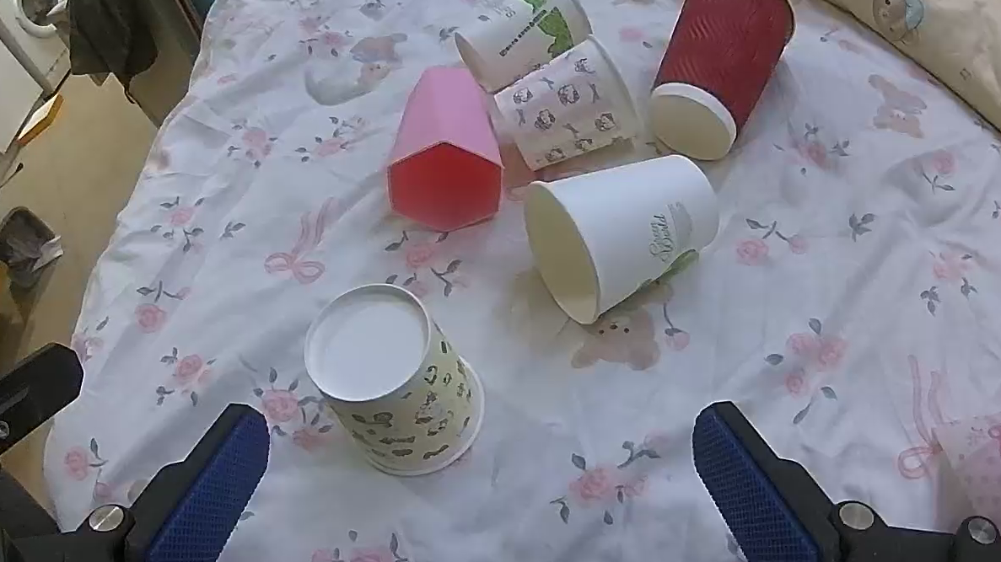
<question>Excluding the object nearer the right edge of the view, which one remains, the patterned cup seen at (737, 21) or the cartoon cup seen at (381, 363)?
a. the patterned cup
b. the cartoon cup</question>
<answer>b. the cartoon cup</answer>
<question>In the horizontal range covered by the plain cup seen at (610, 230) and the cartoon cup seen at (381, 363), is the plain cup seen at (610, 230) at the left or right end?
a. left
b. right</question>
<answer>b. right</answer>
<question>If a horizontal line sweeps down the photo from its top edge, which would it touch first, the plain cup seen at (610, 230) or the patterned cup seen at (737, 21)?
a. the plain cup
b. the patterned cup</question>
<answer>b. the patterned cup</answer>
<question>Rejecting the object shown lower in the frame, which of the patterned cup seen at (737, 21) or the cartoon cup seen at (381, 363) would be chosen?
a. the cartoon cup
b. the patterned cup</question>
<answer>b. the patterned cup</answer>
<question>Suppose a depth sensor read the patterned cup seen at (737, 21) as exactly as far away as the cartoon cup seen at (381, 363), and the reading for the cartoon cup seen at (381, 363) was accurate. Was the reading for the patterned cup seen at (737, 21) too high or too low?
a. too high
b. too low</question>
<answer>b. too low</answer>
